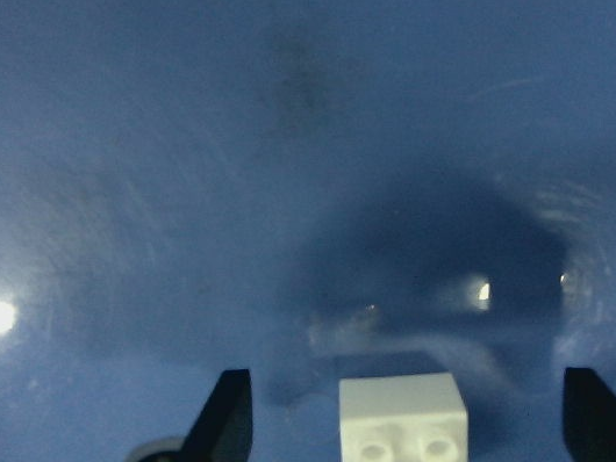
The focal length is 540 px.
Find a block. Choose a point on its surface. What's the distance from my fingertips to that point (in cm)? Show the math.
Where the fingertips would meet: pixel (409, 378), depth ≈ 16.0 cm
Block: pixel (409, 418), depth ≈ 13.8 cm
Ahead = object depth - fingertip depth = 13.8 - 16.0 = -2.2 cm
Right of the fingertips ≈ -0.2 cm
Down from the fingertips ≈ 0.2 cm
Total distance = sqrt(ahead^2 + right^2 + down^2) = sqrt((-2.2)^2 + (-0.2)^2 + 0.2^2) = 2.2 cm
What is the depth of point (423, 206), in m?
0.147
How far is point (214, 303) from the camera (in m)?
0.149
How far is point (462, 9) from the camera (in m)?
0.137
